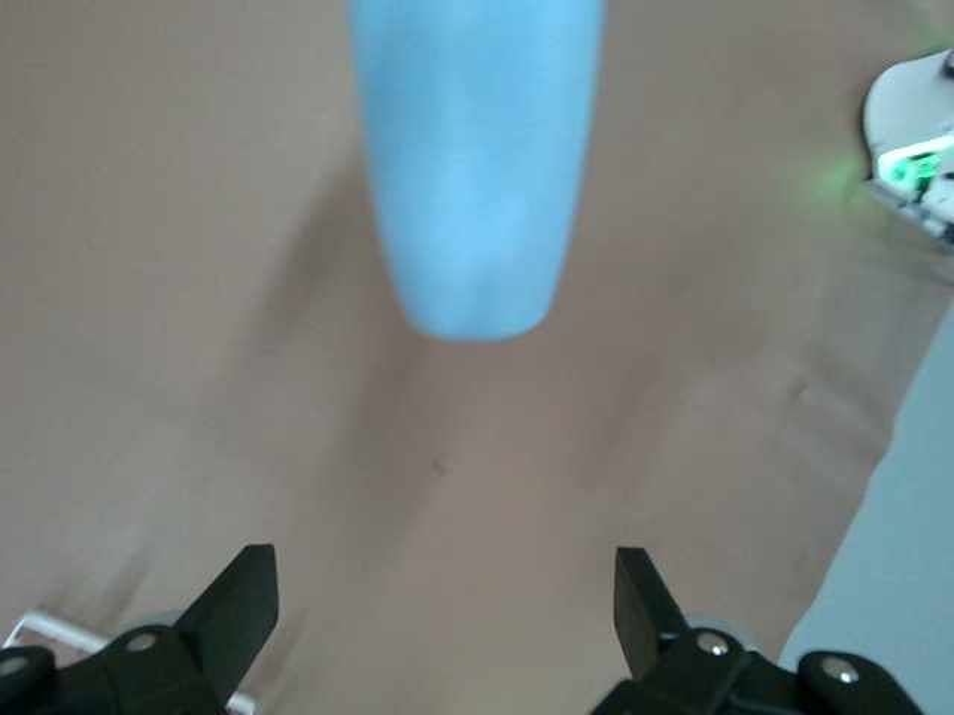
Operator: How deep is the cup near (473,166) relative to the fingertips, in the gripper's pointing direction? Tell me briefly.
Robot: To be level with the cup near (473,166), the gripper must still advance 8.9 cm.
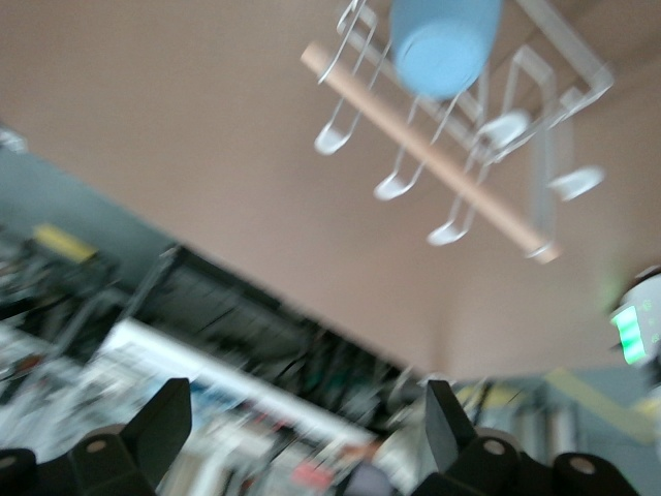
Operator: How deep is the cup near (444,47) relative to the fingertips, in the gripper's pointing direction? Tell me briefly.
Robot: To be level with the cup near (444,47), the gripper must still advance 7.6 cm.
